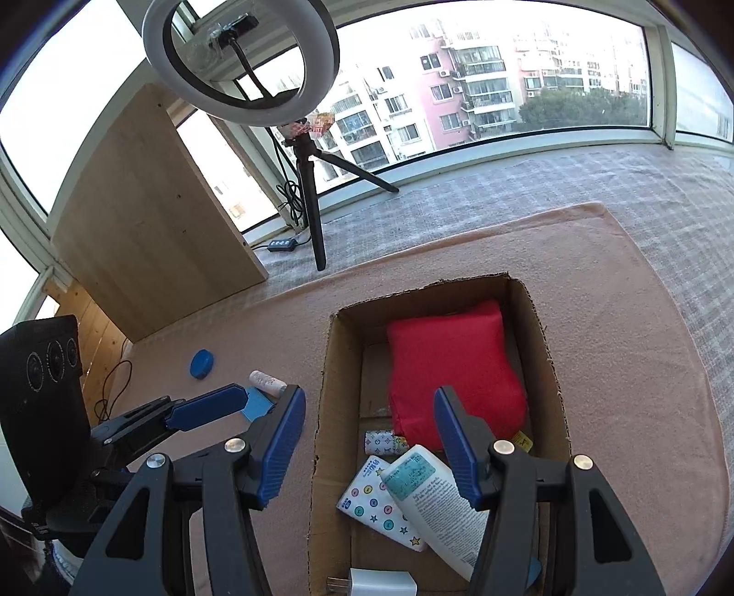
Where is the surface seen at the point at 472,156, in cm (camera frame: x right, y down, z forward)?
(18.2, -28.3, 41.4)

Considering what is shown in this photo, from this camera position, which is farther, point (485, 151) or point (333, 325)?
point (485, 151)

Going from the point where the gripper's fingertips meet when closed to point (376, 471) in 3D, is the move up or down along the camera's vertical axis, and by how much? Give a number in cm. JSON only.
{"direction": "down", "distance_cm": 7.9}

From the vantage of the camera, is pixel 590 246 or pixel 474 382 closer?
pixel 474 382

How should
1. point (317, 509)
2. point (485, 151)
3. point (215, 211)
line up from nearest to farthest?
point (317, 509) < point (215, 211) < point (485, 151)

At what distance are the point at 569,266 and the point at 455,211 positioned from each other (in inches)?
7.04

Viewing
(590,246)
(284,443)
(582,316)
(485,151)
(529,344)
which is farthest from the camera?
(485,151)

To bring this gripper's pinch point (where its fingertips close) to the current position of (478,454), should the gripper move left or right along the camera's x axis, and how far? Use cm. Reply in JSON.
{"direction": "right", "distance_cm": 3.1}

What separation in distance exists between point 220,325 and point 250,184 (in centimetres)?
27.0

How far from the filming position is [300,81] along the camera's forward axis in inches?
9.19

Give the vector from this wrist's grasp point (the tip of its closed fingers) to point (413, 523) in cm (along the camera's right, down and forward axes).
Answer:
(2.8, 9.4, 1.4)

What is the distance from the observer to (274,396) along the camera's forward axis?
298 mm

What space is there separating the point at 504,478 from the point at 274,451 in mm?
66

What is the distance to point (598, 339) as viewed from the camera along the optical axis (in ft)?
0.649

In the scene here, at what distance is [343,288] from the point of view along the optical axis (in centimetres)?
35.9

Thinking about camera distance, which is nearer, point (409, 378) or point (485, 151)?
point (409, 378)

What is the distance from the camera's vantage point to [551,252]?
0.267m

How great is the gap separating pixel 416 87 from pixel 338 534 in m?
0.588

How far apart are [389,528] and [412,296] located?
0.601ft

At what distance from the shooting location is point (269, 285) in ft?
1.436

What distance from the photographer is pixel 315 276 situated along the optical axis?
396 millimetres

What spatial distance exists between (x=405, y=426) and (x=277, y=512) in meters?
0.171

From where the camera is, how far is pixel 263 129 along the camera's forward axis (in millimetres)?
365

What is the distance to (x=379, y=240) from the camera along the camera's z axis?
1.283 ft

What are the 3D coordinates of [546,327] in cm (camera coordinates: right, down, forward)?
(16.8, 0.9, 22.8)

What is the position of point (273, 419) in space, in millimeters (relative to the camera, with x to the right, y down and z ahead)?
(-32, 34, 87)

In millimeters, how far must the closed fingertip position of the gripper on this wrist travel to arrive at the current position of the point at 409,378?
84
